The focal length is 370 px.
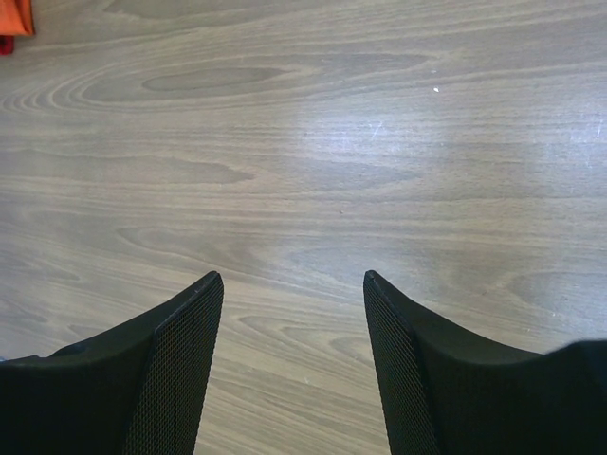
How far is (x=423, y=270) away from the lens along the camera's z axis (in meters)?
0.254

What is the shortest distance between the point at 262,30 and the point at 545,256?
0.251 meters

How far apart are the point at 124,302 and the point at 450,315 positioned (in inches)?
13.65

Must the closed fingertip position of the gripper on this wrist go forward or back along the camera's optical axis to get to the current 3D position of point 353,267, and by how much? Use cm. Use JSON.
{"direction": "forward", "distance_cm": 12.9}

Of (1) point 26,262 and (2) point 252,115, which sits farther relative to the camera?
(1) point 26,262

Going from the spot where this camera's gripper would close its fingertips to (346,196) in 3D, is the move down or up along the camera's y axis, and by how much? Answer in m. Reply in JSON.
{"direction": "up", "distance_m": 0.044}

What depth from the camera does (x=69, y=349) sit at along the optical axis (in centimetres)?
7.6

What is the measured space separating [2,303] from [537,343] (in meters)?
0.697

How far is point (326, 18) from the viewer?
0.844 feet

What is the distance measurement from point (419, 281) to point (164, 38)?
299 mm

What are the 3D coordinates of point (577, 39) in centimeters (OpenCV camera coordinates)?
(14.4, -10.1, 19.6)

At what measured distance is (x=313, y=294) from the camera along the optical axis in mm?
298

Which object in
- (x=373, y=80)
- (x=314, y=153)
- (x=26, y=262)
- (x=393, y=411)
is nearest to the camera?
(x=393, y=411)

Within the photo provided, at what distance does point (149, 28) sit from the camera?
33.6 centimetres

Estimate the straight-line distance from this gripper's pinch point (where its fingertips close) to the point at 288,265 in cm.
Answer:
15.6

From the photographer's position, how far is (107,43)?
364 mm

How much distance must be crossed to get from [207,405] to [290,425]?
0.330 feet

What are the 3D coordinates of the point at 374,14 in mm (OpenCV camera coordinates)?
(45, -141, 242)

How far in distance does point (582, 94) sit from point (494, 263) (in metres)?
0.105

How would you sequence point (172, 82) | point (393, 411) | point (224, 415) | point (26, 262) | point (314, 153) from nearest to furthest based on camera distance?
point (393, 411)
point (314, 153)
point (172, 82)
point (224, 415)
point (26, 262)

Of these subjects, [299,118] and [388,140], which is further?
[299,118]

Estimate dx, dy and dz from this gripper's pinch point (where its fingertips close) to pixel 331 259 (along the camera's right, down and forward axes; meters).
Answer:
(0.025, 0.003, 0.137)

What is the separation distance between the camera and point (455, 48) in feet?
0.732

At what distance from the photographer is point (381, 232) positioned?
10.37 inches

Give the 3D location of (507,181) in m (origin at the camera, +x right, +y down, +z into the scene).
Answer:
(0.121, -0.029, 0.222)

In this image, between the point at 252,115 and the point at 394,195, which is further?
the point at 252,115

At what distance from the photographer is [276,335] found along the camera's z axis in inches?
12.69
